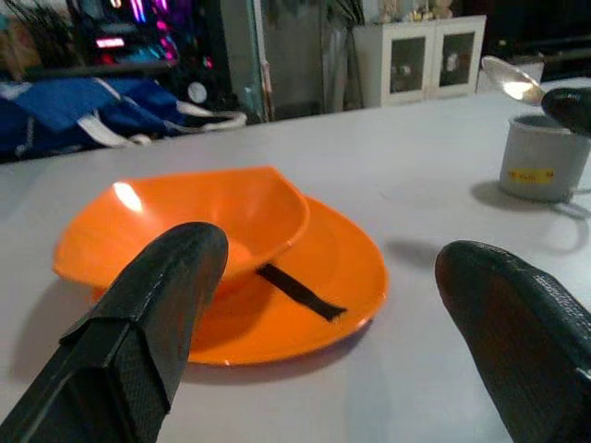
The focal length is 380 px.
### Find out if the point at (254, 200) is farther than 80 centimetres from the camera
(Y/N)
N

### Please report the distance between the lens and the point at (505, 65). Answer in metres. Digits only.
0.329

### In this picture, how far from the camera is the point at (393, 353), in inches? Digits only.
9.3

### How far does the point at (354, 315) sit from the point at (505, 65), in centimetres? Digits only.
25.7

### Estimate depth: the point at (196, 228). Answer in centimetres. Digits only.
9.3

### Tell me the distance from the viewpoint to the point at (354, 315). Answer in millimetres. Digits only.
254

